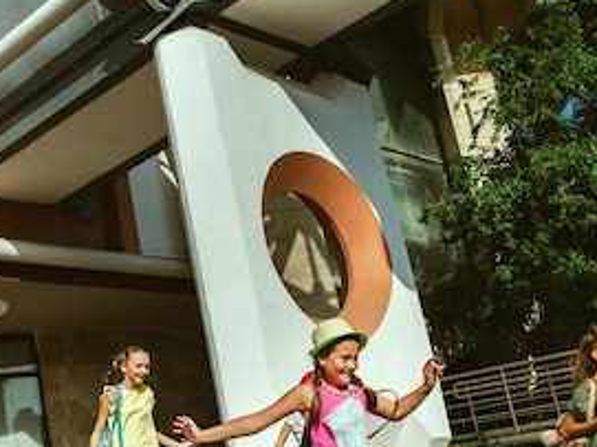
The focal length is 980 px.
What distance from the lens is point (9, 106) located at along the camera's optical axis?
13.2 m

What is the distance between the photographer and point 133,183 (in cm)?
1733

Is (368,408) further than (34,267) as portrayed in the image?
No

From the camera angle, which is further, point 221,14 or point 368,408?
point 221,14

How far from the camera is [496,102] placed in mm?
19339

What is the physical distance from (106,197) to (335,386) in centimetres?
1272

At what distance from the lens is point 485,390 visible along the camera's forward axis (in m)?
19.0

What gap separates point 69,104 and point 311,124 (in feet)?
10.2

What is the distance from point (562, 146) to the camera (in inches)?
689

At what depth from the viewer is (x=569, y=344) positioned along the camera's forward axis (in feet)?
58.2

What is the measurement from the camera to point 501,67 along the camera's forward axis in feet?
62.1

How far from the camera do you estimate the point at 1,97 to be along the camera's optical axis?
13256 millimetres

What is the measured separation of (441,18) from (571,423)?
67.4ft

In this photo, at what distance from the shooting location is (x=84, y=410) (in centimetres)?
1789

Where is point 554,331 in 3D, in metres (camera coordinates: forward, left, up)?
(17.21, -4.35, -1.87)

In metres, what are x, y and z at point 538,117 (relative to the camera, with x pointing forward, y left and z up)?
(18.09, -4.23, 1.85)

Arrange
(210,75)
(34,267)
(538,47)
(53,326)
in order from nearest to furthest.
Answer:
1. (210,75)
2. (34,267)
3. (53,326)
4. (538,47)

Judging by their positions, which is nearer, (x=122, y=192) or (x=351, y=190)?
(x=351, y=190)

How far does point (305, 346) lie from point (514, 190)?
757 cm

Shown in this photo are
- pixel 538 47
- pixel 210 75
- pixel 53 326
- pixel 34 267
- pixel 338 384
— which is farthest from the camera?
pixel 538 47

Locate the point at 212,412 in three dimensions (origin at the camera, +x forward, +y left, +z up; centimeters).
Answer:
(2026, 179, -395)

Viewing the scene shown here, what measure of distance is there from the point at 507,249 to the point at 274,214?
471 cm

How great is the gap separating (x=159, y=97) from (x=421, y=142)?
12963 millimetres
